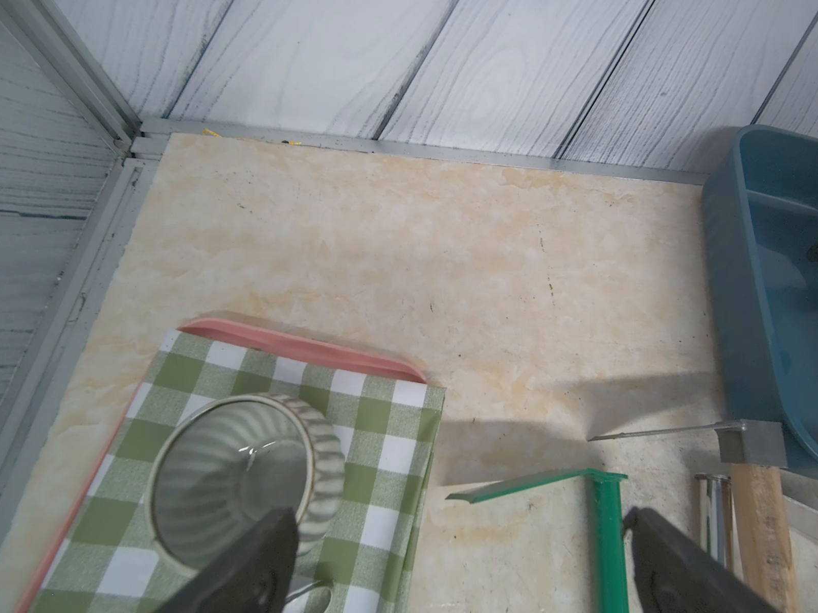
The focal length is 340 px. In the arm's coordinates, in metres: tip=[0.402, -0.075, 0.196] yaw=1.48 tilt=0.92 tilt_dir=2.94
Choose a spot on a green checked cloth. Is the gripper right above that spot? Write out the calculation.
Green checked cloth: pixel (107, 573)
Spot straight below the gripper: (417, 506)
Error right in the picture ~ -0.194 m
Error up in the picture ~ -0.036 m
Picture right, in the arm's axes = (cos(yaw), sin(yaw)) = (cos(1.48), sin(1.48)) = (0.091, 0.996)
Picture up, in the arm's axes = (-sin(yaw), cos(yaw)) = (-0.996, 0.091)
Move = error right * picture right + error up * picture up = -0.194 * (0.091, 0.996) + (-0.036) * (-0.996, 0.091) = (0.018, -0.197) m
Goal = tip + move = (0.402, -0.075) + (0.018, -0.197) = (0.420, -0.272) m
Length of the move = sqrt(0.018**2 + (-0.197)**2) = 0.198 m
Lined up (within 0.02 m)? 0.198 >= 0.02, so no
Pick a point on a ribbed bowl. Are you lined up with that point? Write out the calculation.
Ribbed bowl: pixel (250, 458)
Spot straight below the gripper: (417, 506)
Error right in the picture ~ -0.123 m
Error up in the picture ~ 0.029 m
Picture right, in the arm's axes = (cos(yaw), sin(yaw)) = (cos(1.48), sin(1.48)) = (0.091, 0.996)
Picture up, in the arm's axes = (-sin(yaw), cos(yaw)) = (-0.996, 0.091)
Move = error right * picture right + error up * picture up = -0.123 * (0.091, 0.996) + 0.029 * (-0.996, 0.091) = (-0.040, -0.120) m
Goal = tip + move = (0.402, -0.075) + (-0.040, -0.120) = (0.362, -0.195) m
Length of the move = sqrt((-0.040)**2 + (-0.120)**2) = 0.126 m
Lined up (within 0.02 m)? 0.126 >= 0.02, so no
